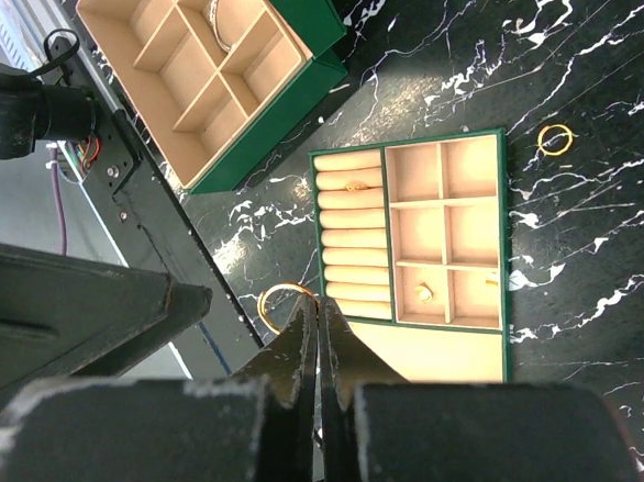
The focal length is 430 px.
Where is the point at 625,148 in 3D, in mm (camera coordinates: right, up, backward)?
(200, 61, -280)

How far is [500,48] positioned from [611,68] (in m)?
0.072

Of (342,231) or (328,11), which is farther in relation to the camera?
(342,231)

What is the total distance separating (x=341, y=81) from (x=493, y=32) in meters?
0.124

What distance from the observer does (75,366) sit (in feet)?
0.423

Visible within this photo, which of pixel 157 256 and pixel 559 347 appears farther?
pixel 157 256

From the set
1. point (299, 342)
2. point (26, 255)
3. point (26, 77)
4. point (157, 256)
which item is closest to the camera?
point (299, 342)

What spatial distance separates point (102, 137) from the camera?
1.715 ft

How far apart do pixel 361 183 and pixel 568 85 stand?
0.161 meters

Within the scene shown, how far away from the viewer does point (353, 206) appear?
14.30 inches

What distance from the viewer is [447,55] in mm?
324

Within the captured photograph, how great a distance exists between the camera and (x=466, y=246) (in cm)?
33.3

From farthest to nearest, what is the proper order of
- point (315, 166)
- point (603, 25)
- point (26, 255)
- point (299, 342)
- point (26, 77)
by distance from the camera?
1. point (26, 77)
2. point (315, 166)
3. point (603, 25)
4. point (26, 255)
5. point (299, 342)

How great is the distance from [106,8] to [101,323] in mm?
432

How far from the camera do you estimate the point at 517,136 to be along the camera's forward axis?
0.310m

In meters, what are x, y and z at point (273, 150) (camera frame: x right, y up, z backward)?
(-0.047, 0.086, -0.415)

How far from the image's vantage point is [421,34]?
33.1 cm

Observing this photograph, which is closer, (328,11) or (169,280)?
(169,280)

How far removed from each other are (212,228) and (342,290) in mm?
174

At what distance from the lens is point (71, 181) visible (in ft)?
1.899

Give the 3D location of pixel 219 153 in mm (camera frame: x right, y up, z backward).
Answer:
(-87, 74, -366)

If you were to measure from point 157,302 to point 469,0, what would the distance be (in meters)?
0.306

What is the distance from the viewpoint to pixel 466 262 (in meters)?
0.333
